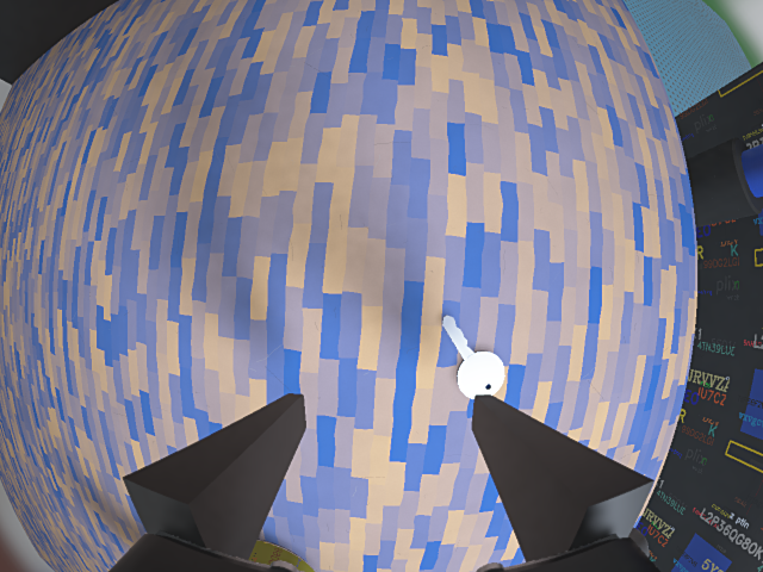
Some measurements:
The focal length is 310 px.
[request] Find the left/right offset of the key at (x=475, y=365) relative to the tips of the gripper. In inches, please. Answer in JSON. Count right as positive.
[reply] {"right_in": 1.9}
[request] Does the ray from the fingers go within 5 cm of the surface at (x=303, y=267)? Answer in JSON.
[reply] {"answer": false}
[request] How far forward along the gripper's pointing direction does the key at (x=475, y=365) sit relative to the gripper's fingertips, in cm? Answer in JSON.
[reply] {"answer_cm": 3.7}
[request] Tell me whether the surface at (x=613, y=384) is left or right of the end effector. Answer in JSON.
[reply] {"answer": "right"}
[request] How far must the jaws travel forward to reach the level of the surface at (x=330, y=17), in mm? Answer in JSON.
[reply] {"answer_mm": 50}
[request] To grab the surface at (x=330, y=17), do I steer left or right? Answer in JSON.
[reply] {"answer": "left"}
